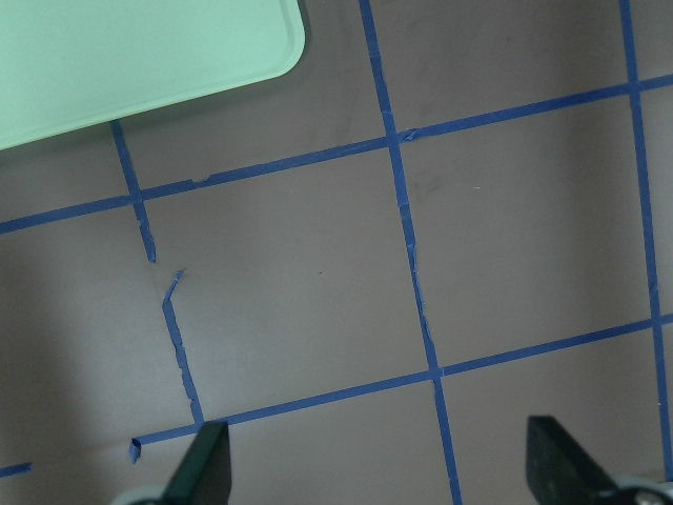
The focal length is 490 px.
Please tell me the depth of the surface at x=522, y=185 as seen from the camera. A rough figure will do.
47 centimeters.
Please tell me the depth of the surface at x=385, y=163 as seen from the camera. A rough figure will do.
46 centimeters.
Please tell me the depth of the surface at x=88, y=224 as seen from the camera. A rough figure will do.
45 centimeters.
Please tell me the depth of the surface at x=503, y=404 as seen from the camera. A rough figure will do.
51 centimeters.
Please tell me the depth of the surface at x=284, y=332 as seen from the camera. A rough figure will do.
48 centimeters.
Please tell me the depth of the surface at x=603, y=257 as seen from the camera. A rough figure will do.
49 centimeters.
